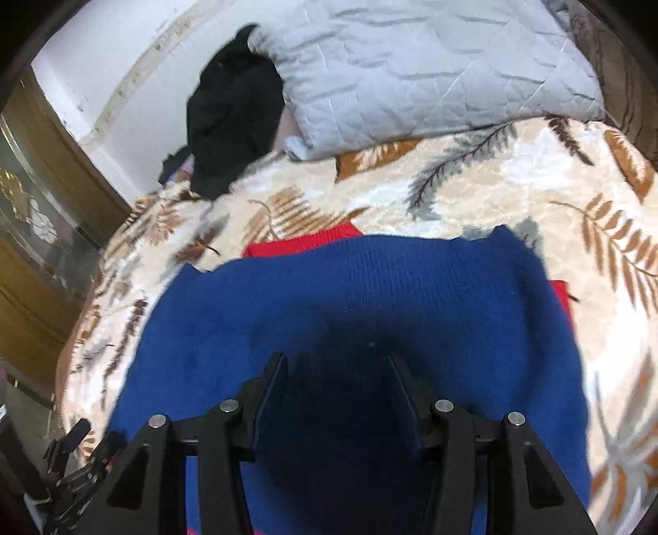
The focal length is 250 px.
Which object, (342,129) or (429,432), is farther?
(342,129)

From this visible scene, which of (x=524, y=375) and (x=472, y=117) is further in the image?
(x=472, y=117)

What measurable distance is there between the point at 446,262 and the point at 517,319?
63 millimetres

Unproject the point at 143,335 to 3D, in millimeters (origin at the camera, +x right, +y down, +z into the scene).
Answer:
(-228, 55, 237)

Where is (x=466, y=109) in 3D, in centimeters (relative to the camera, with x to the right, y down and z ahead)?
(17.1, -23.2, 22.9)

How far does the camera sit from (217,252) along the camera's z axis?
0.322 meters

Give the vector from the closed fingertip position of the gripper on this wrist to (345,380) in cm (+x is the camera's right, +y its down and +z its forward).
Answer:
(0.5, 1.4, 0.6)

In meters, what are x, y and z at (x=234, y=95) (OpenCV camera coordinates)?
(-0.202, -0.397, 0.372)

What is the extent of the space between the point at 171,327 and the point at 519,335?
293 mm

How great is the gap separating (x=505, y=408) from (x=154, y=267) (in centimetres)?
53.3

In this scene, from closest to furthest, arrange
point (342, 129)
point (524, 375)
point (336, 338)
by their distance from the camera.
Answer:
point (524, 375)
point (336, 338)
point (342, 129)

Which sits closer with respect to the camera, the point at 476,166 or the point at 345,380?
the point at 345,380

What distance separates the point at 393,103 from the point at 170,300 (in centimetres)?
35.9

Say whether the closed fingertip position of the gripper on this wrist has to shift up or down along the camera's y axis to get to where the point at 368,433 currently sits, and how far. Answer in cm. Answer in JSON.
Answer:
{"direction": "down", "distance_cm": 3.7}

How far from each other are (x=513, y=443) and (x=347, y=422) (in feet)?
0.284

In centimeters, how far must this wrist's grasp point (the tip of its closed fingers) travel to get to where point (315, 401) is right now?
2.9

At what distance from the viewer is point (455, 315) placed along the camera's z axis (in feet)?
0.438

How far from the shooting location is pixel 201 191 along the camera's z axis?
454mm

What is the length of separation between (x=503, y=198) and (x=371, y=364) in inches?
7.78

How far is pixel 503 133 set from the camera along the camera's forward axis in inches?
8.93

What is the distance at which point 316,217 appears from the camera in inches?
10.90

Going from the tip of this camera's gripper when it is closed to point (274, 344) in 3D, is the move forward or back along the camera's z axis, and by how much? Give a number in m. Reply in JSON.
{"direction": "forward", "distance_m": 0.037}

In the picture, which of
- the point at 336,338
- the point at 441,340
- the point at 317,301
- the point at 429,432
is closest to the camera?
the point at 429,432

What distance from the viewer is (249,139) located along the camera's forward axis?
0.428m

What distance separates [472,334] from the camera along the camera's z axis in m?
0.123

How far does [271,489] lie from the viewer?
10.7cm

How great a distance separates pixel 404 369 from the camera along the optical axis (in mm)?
97
